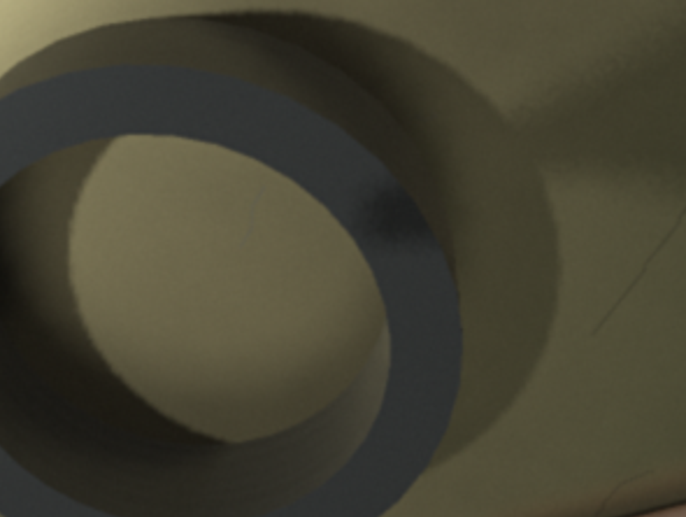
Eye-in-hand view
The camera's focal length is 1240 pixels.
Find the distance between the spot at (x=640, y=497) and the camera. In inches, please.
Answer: 9.7 inches
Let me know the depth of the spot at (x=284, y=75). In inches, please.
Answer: 7.6 inches
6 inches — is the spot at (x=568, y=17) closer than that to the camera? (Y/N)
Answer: N
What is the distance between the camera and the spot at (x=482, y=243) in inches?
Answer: 8.8 inches
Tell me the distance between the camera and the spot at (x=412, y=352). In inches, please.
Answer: 8.1 inches
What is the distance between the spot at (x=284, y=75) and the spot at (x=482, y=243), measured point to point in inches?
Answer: 2.0 inches
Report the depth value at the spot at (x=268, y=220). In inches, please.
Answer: 8.8 inches
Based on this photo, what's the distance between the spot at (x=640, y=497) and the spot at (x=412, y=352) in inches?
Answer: 2.6 inches
